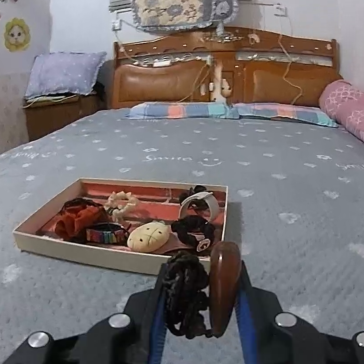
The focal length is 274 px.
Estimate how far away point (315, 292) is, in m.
0.31
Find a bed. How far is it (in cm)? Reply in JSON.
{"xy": [289, 191], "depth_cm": 59.0}
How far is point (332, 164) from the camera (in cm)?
79.1
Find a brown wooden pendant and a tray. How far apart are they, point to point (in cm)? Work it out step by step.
Brown wooden pendant: at (224, 284), depth ≈ 9.6 cm
Tray: at (94, 255), depth ≈ 34.7 cm
Difference across the image ≈ 16.2 cm
Depth difference = 34.7 − 9.6 = 25.1 cm
Total distance = √(difference across the image² + depth difference²) = √(16.2² + 25.1²) = 29.9 cm
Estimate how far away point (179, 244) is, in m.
0.38
